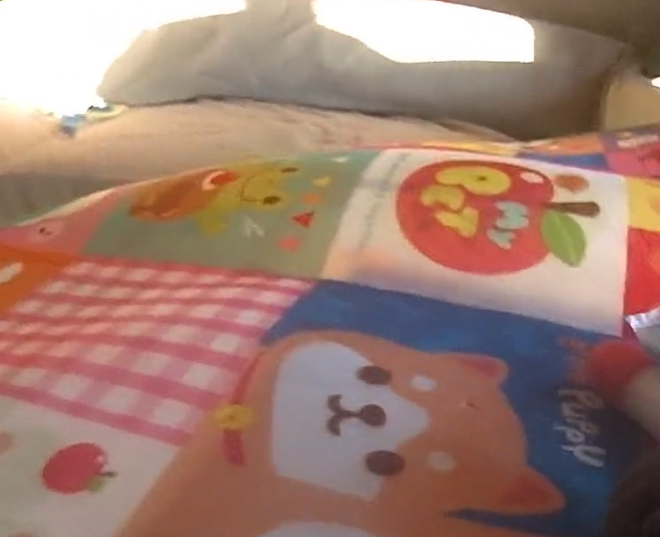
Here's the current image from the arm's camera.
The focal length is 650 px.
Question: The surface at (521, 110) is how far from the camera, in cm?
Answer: 132.8

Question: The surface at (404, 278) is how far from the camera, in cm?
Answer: 42.5

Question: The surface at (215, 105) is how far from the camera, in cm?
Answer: 137.6

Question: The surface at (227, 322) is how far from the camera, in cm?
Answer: 35.7

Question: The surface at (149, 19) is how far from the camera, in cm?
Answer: 152.1

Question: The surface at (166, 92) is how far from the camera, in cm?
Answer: 152.2

